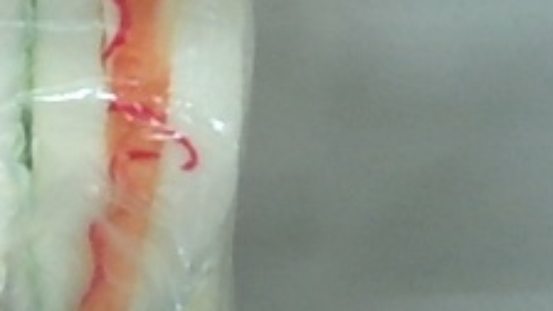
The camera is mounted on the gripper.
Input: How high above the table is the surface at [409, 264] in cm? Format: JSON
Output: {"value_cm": 0}
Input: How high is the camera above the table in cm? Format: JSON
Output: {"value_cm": 27}
